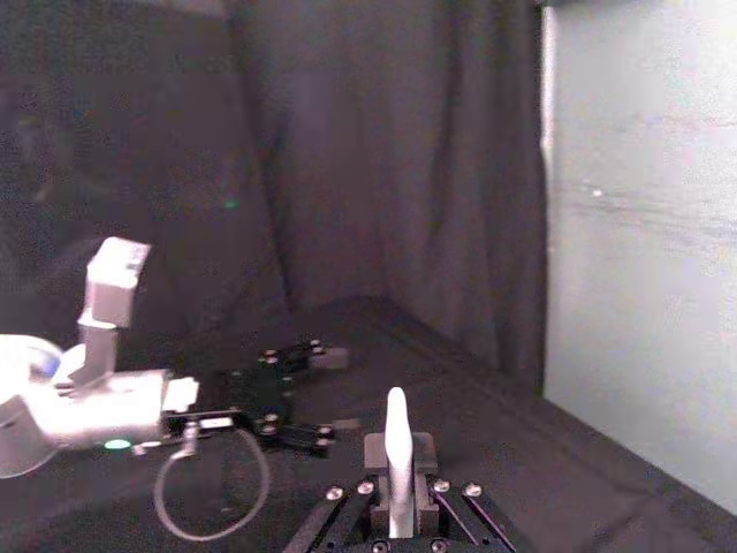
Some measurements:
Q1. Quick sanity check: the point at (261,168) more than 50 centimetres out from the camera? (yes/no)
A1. yes

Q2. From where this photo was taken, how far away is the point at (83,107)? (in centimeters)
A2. 66

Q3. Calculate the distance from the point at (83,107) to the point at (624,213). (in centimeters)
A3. 84

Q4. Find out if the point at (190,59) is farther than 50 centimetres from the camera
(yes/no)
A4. yes

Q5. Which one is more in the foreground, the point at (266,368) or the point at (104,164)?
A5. point at (266,368)

